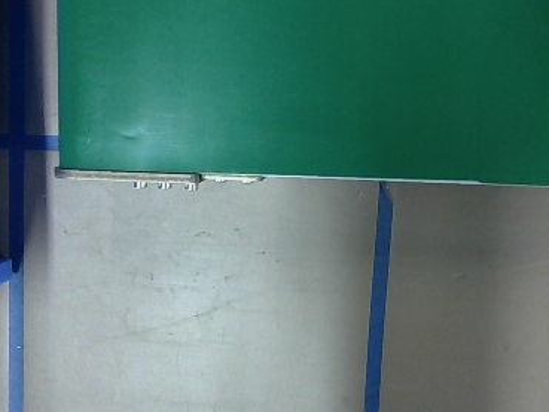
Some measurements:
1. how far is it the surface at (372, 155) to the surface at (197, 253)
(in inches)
5.9
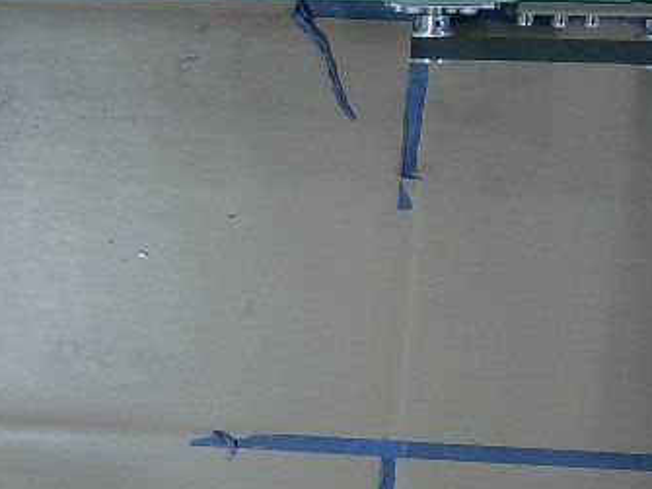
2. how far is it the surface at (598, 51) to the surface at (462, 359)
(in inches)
7.3
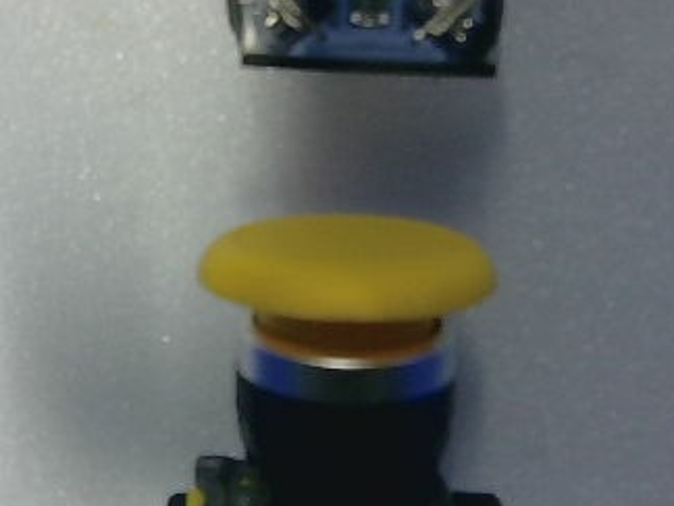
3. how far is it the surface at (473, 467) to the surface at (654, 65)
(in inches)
2.8
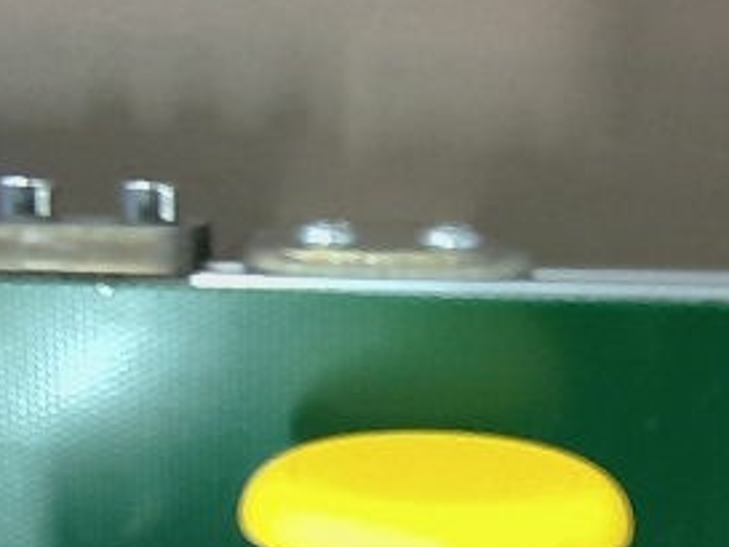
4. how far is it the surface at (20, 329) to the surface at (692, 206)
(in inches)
4.7
